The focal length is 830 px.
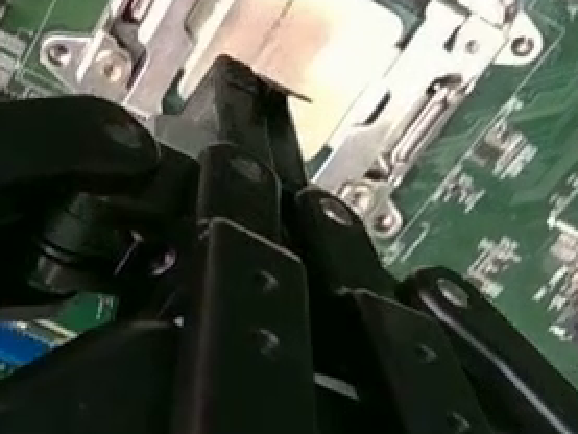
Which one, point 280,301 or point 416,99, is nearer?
point 280,301

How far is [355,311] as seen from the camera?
0.108 m

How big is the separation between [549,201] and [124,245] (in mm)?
143

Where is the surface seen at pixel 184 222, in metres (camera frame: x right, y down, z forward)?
(-0.014, 0.001, 0.112)

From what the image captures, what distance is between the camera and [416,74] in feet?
0.637

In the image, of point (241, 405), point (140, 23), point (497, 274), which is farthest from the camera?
point (497, 274)

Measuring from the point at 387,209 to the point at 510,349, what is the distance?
3.92 inches

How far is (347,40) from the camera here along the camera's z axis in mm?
188

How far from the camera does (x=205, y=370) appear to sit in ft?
0.261

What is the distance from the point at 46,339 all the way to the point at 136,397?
167mm

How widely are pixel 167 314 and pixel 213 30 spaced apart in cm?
10.3

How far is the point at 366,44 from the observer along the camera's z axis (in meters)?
0.189

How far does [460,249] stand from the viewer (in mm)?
229

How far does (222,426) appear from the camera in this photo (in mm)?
74

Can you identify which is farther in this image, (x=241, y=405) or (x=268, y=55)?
(x=268, y=55)

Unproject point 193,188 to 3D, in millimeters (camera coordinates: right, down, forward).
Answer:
(-14, -4, 121)

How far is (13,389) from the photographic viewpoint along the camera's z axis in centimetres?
7.3
